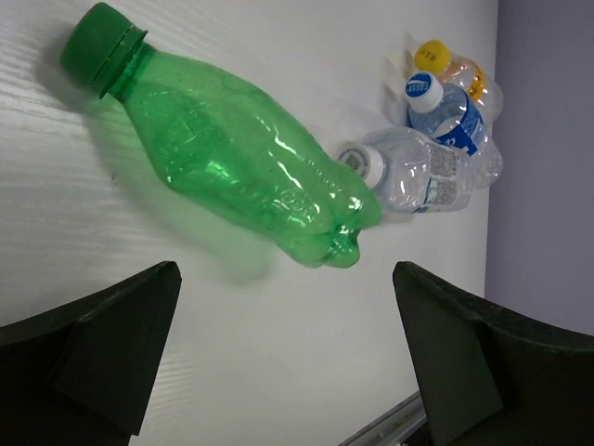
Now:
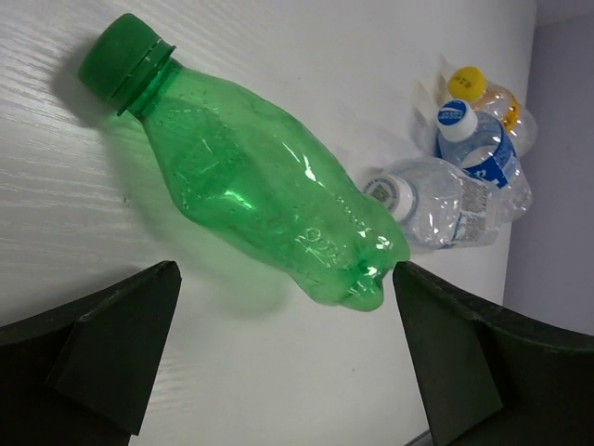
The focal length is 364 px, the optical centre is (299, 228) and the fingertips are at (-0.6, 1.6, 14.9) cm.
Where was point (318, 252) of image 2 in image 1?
[294, 213]
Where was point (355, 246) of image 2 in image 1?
[328, 207]
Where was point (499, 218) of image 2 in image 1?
[471, 183]
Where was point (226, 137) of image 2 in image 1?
[201, 114]
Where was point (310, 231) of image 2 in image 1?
[285, 194]
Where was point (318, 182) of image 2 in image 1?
[288, 148]
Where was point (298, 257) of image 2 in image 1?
[277, 220]
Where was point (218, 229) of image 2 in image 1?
[202, 198]
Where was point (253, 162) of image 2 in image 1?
[228, 133]
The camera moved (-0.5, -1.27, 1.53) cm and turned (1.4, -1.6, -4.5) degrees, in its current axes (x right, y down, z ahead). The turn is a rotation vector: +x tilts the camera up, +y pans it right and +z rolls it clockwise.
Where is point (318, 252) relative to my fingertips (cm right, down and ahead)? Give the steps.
Match in image 1: (294, 213)
Lens distortion: small
Without the rotation = (294, 213) rotated by (-1.4, 1.6, 4.5) degrees = (305, 222)
Shift in y = 222 - 252 = -30 px
Pixels from centre = 222 - 228 = -6 px
Depth = (focal length * move down - pixels from centre * move ahead) / shift = (364 * (-1.27) - (-6) * 1.53) / (-30) = (-462.28 - (-9.18)) / (-30) = -453.1 / (-30) = 15.1 cm
Right of the camera = (x - centre x) * depth / focal length = (318 - 299) * 15.1 / 364 = 0.8 cm
Down from the camera = (y - centre y) * depth / focal length = (252 - 228) * 15.1 / 364 = 1.0 cm
From the fingertips = (right, down, depth) - fingertips = (0.8, 1.0, 15.1) - (-0.6, 1.6, 14.9) = (1.4, -0.6, 0.2) cm
Between the fingers? maybe
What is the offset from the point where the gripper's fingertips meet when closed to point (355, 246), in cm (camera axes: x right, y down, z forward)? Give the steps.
Match in image 1: (328, 207)
Lens distortion: small
Without the rotation = (328, 207) rotated by (-1.4, 1.6, 4.5) degrees = (339, 219)
Shift in y = 219 - 246 = -27 px
Pixels from centre = 219 - 228 = -9 px
Depth = (focal length * move down - pixels from centre * move ahead) / shift = (364 * (-1.27) - (-9) * 1.53) / (-27) = (-462.28 - (-13.77)) / (-27) = -448.51 / (-27) = 16.6 cm
Right of the camera = (x - centre x) * depth / focal length = (355 - 299) * 16.6 / 364 = 2.6 cm
Down from the camera = (y - centre y) * depth / focal length = (246 - 228) * 16.6 / 364 = 0.8 cm
From the fingertips = (right, down, depth) - fingertips = (2.6, 0.8, 16.6) - (-0.6, 1.6, 14.9) = (3.2, -0.8, 1.7) cm
Between the fingers? no
